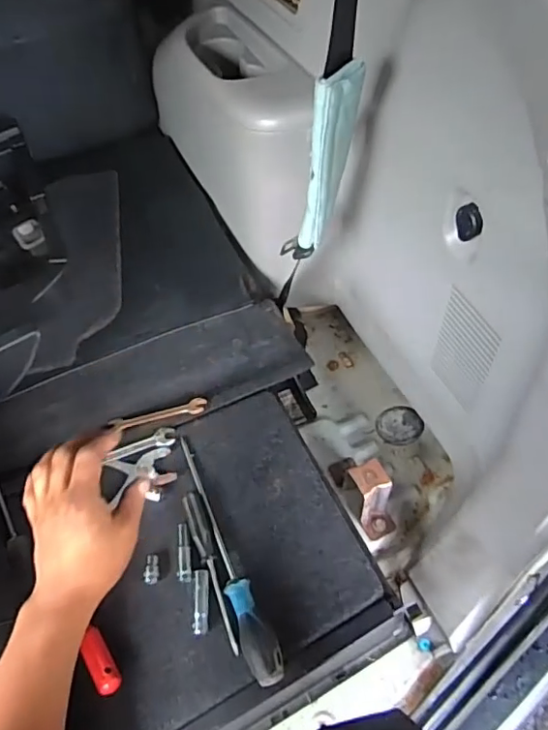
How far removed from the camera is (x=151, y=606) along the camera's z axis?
606mm

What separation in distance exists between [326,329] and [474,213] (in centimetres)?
47.0

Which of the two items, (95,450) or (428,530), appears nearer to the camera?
(95,450)

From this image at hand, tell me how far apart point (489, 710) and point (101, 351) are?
2.267 feet

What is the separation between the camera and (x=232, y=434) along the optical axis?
0.724 metres

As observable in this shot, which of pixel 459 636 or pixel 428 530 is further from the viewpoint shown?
pixel 428 530

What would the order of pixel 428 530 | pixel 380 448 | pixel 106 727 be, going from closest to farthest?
pixel 106 727 → pixel 428 530 → pixel 380 448

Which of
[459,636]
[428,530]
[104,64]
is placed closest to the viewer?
[459,636]

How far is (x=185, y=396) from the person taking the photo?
77.3 cm

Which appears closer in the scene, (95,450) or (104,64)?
(95,450)

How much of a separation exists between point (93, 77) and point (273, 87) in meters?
0.424

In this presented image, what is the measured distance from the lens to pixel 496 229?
50.7cm

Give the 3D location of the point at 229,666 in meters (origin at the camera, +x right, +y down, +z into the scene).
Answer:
(-0.046, 0.314, 0.571)

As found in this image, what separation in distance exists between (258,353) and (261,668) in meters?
0.408

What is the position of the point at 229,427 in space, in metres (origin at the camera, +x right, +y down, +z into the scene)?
(-0.059, 0.083, 0.730)

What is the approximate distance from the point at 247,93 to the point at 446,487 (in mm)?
605

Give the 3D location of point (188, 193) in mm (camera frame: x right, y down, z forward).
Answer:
(-155, -311, 992)

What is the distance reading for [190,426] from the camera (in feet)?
2.388

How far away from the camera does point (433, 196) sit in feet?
1.884

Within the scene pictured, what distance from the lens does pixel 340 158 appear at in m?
0.587

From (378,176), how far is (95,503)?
0.490 metres

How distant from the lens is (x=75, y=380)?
2.536 feet

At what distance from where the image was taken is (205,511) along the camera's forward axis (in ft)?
2.143
